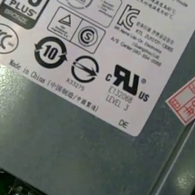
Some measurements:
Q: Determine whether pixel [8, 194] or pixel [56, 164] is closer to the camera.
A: pixel [56, 164]
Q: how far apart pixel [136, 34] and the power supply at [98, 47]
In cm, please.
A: 0.9
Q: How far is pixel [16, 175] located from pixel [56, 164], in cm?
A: 0.9
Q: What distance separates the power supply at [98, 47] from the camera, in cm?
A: 5.8
